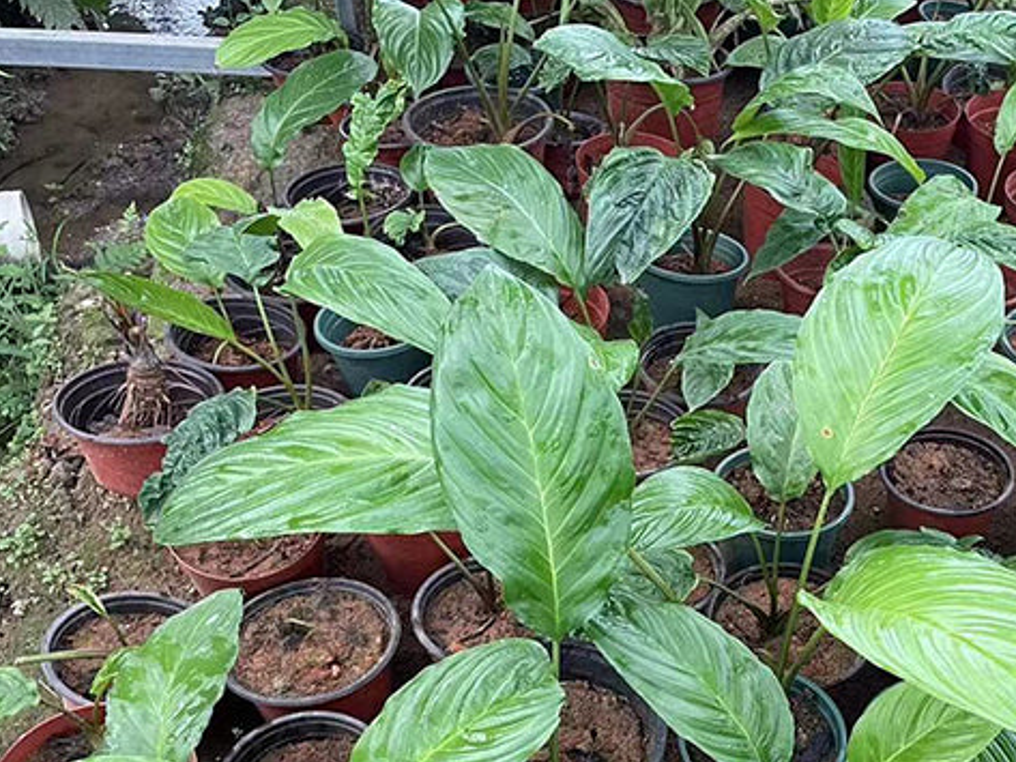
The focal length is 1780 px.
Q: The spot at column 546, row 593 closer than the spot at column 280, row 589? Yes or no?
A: yes
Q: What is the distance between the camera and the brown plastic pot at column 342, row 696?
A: Around 1.27 metres.
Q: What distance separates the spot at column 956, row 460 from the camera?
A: About 1.49 metres from the camera.
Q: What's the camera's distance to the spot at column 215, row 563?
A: About 1.39 metres from the camera.
